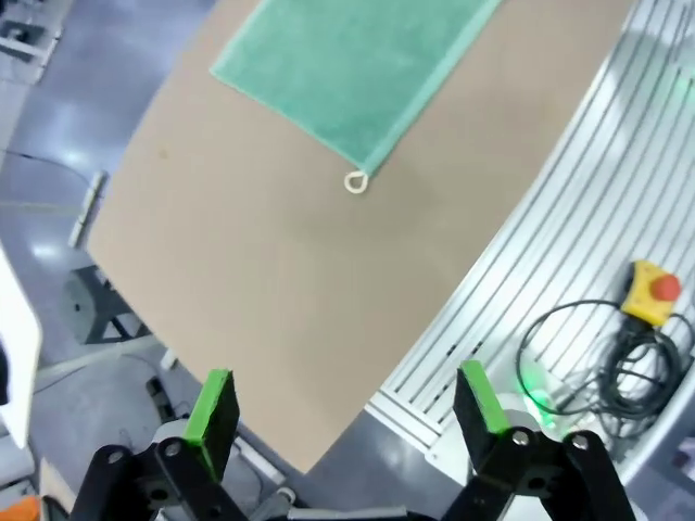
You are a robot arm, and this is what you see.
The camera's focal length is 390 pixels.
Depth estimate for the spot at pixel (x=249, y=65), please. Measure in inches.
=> 21.3 in
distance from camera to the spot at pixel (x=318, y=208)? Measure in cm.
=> 51.1 cm
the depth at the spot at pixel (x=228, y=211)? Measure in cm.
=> 55.6 cm
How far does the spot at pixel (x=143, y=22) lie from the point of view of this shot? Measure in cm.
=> 175.9 cm
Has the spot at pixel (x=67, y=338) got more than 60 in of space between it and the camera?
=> yes
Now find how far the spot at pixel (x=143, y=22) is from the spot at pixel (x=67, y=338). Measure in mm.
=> 1992 mm
